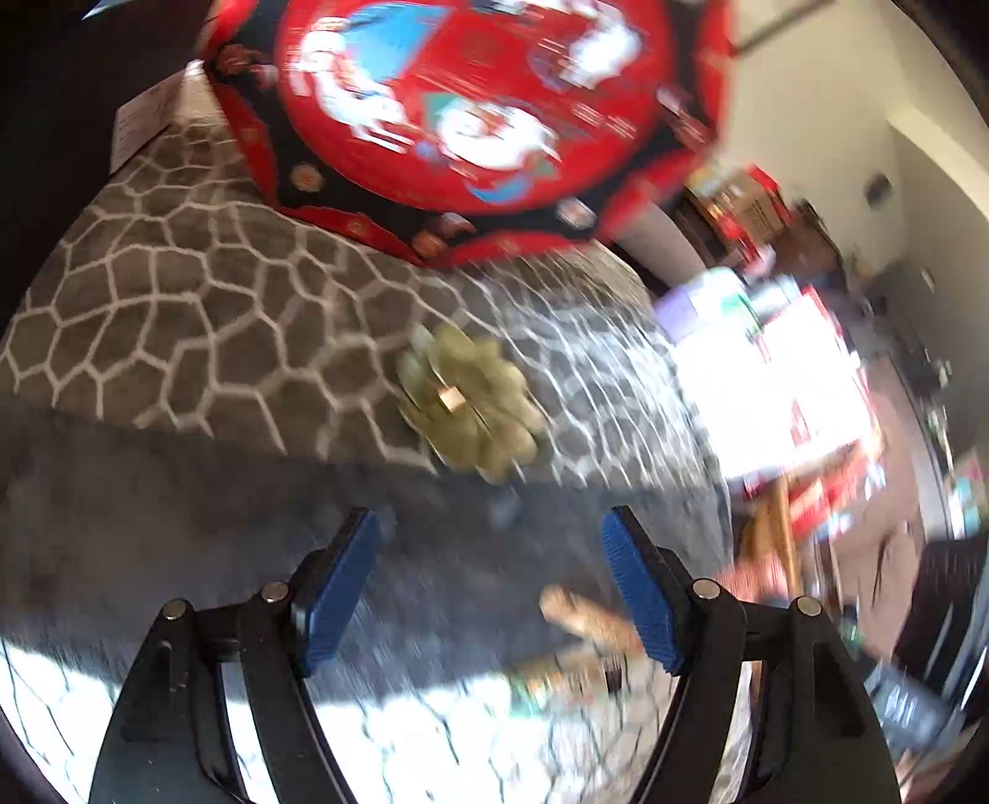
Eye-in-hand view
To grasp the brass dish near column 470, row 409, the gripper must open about 9.0 cm.
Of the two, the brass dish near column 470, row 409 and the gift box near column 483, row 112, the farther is the brass dish.
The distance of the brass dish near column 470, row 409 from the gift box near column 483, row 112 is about 14.8 cm.
